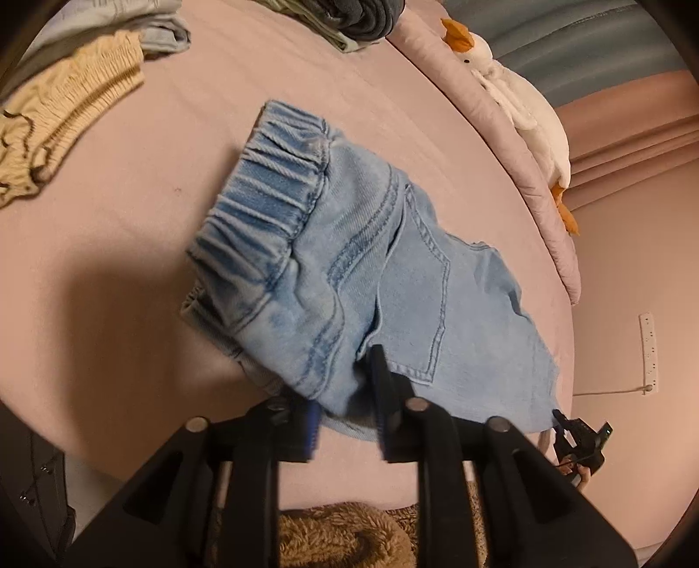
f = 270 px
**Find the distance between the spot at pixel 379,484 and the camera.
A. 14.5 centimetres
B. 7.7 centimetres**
A. 14.5 centimetres

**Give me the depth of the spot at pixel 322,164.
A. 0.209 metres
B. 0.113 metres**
B. 0.113 metres

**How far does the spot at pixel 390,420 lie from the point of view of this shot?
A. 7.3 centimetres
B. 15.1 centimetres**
A. 7.3 centimetres

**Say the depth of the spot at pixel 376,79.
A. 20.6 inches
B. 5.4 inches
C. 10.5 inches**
C. 10.5 inches

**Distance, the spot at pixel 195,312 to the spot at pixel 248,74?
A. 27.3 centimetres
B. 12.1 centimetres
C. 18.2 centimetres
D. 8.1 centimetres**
C. 18.2 centimetres

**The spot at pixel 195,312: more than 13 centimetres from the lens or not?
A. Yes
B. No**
B. No

